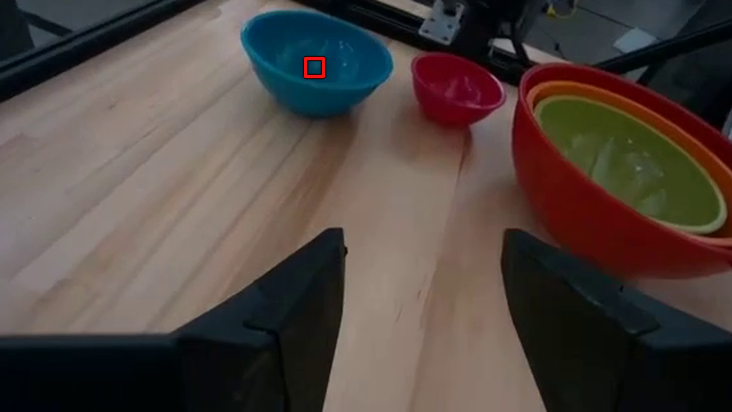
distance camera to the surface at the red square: 49.0cm
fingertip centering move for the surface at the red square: left: 10.2cm; up: 0.5cm
